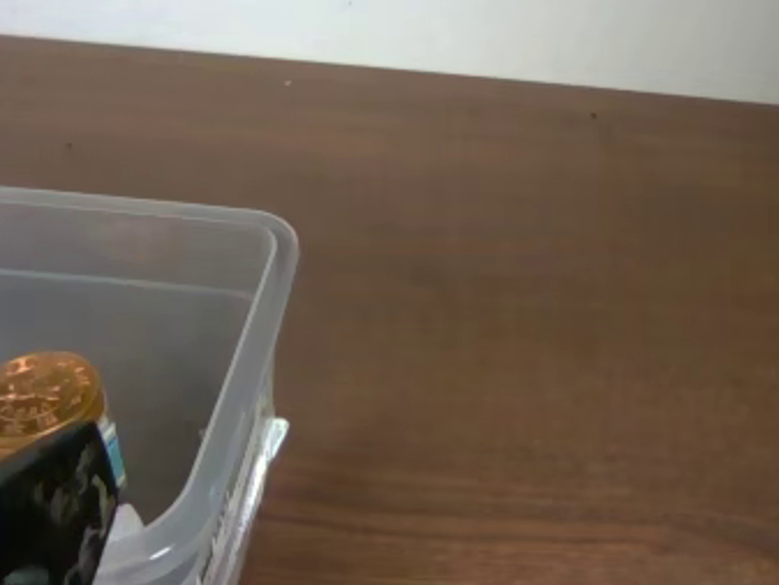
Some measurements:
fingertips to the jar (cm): 20.1
